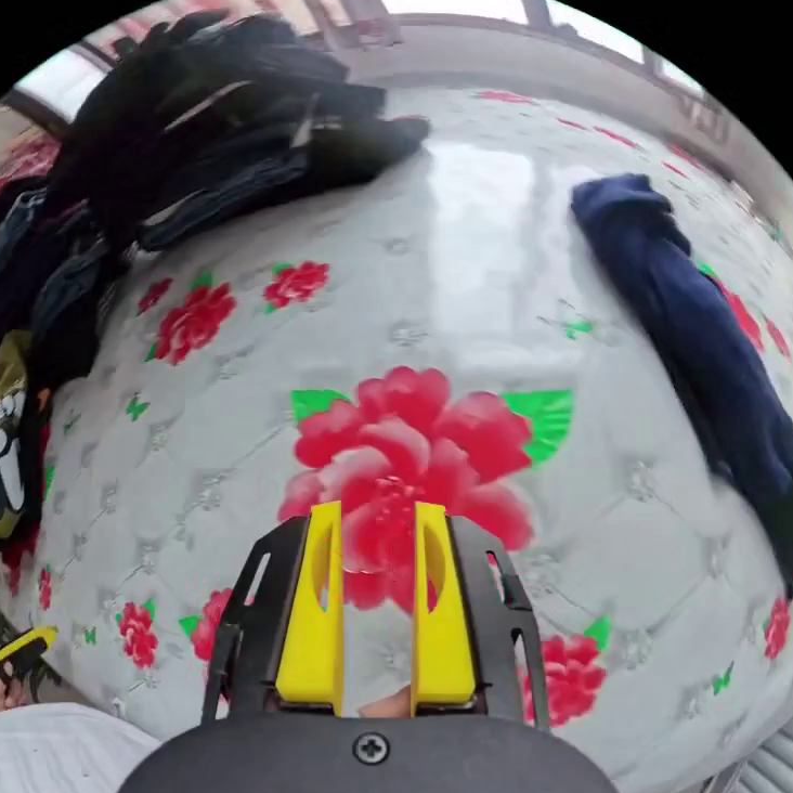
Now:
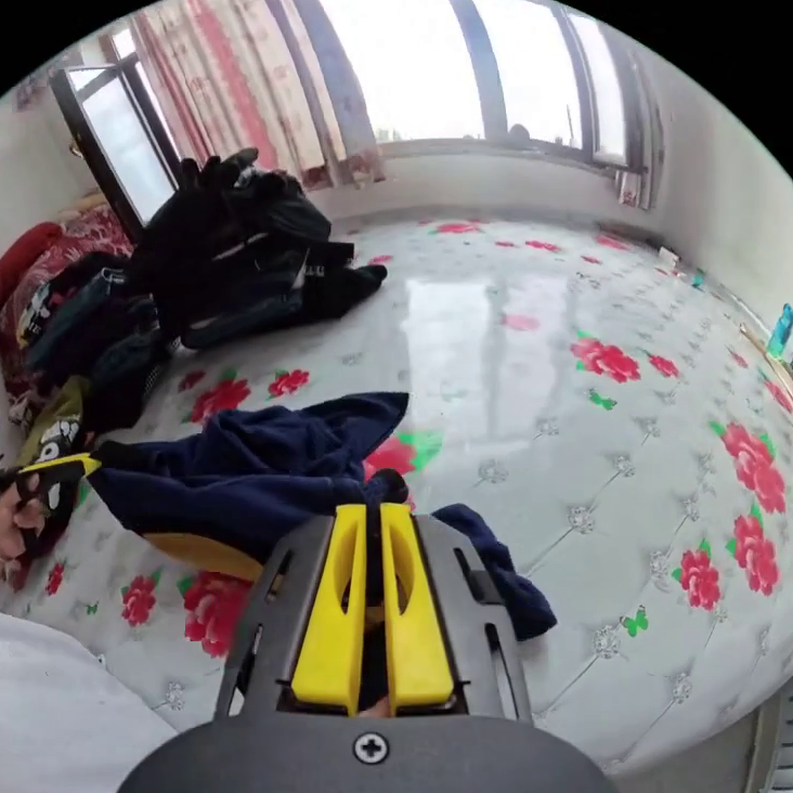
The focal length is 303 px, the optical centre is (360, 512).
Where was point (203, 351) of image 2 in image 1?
[167, 252]
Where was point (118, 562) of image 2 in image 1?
[104, 578]
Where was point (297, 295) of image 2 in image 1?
[300, 155]
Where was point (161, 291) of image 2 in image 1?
[99, 193]
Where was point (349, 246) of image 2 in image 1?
[378, 91]
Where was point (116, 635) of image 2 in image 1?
[128, 673]
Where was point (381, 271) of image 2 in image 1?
[424, 126]
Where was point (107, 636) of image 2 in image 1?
[119, 672]
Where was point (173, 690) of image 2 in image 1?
hidden
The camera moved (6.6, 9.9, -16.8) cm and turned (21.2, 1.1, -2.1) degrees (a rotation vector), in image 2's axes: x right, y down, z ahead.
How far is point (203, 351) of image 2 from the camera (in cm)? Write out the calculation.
Same point in image 1: (167, 252)
Lens distortion: too large to triangulate
Estimated depth ≈ 73.0 cm
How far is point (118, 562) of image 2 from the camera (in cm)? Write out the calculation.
Same point in image 1: (104, 578)
Lens distortion: too large to triangulate
Estimated depth ≈ 43.6 cm
